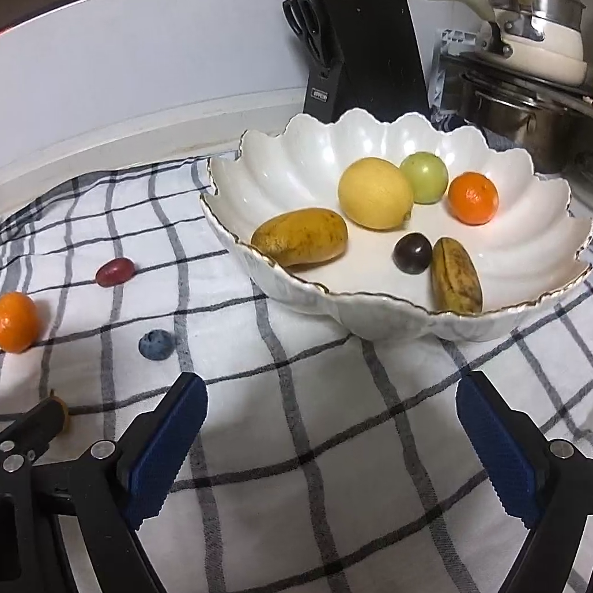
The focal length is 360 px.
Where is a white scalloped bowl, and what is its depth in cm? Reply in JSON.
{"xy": [526, 253], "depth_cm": 25.2}
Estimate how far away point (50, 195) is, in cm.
32.2
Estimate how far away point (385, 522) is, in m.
0.134
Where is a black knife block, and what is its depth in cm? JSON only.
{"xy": [376, 69], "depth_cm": 37.2}
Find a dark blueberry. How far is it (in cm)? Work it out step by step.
Position in the image: (414, 248)
Edges: (399, 268), (428, 239)
Span in the image = √((428 - 399)² + (268 - 239)²) = 41 px
Actual span ≈ 2.9 cm
Depth = focal length · actual span / span in the image = 360 · 2.9 / 41 = 25.5 cm
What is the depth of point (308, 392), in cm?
18.8
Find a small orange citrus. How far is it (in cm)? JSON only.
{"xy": [471, 193], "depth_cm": 28.3}
